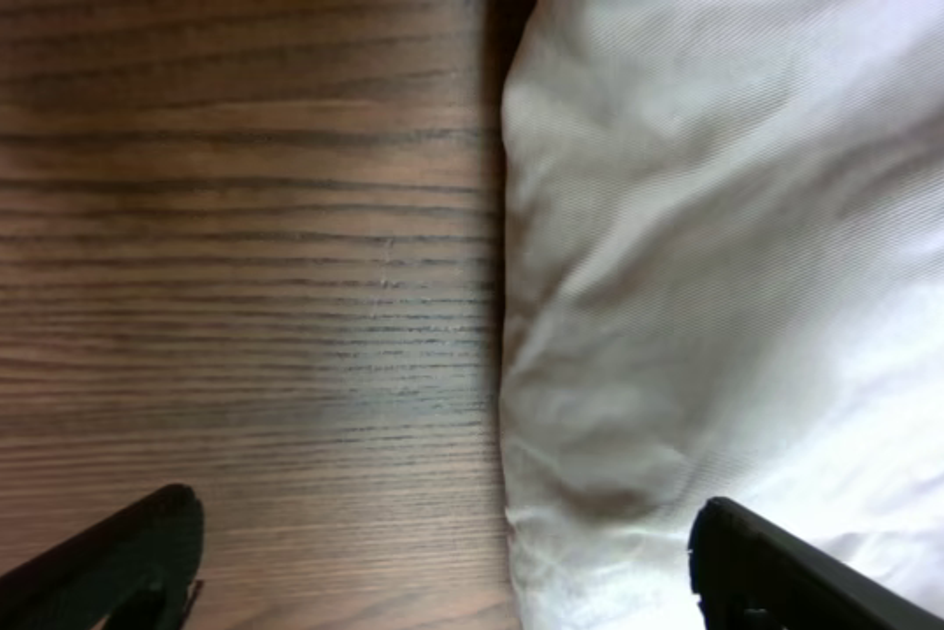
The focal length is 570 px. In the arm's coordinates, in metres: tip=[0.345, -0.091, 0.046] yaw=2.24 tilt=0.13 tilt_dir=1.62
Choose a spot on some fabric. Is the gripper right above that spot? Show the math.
Fabric: pixel (758, 141)
Where the gripper would land: (422, 335)
Error right in the image ≈ 0.076 m
Error up in the image ≈ 0.047 m
Image right, in the arm's axes = (cos(yaw), sin(yaw)) = (cos(2.24), sin(2.24)) = (-0.620, 0.784)
Image up, in the arm's axes = (-sin(yaw), cos(yaw)) = (-0.784, -0.620)
Move = error right × image right + error up × image up = 0.076 × (-0.620, 0.784) + 0.047 × (-0.784, -0.620) = (-0.084, 0.030) m
New position = tip + move = (0.345, -0.091) + (-0.084, 0.030) = (0.261, -0.061) m
Distance to move = √((-0.084)² + 0.030²) = 0.089 m
Lined up (within 0.02 m)? 0.089 ≥ 0.02, so no
